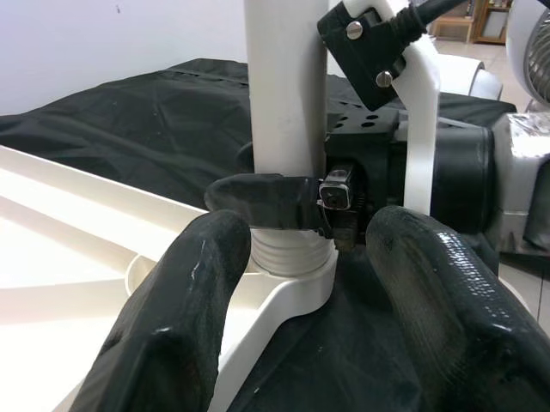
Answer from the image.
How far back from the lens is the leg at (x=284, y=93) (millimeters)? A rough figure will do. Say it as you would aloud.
One hundred fifty-one millimetres
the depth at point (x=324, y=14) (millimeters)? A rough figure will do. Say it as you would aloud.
One hundred thirty-nine millimetres
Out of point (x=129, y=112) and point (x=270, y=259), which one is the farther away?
Point (x=129, y=112)
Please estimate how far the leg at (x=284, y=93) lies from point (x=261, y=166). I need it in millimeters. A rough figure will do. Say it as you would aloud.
Thirty-eight millimetres
